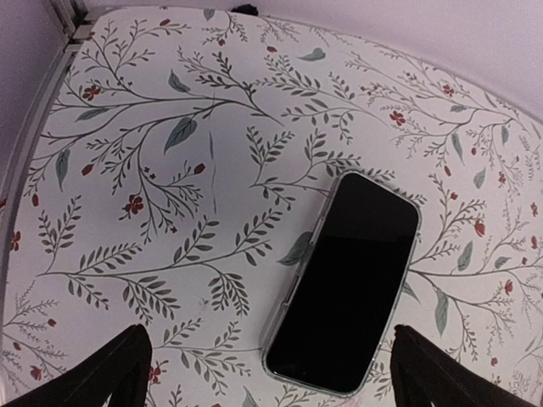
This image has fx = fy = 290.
end effector lateral offset to the phone case seen at (x=277, y=314) (meters):
0.005 to the right
approach-axis distance from the fingertips to the phone case seen at (x=277, y=314) (meters):
0.066
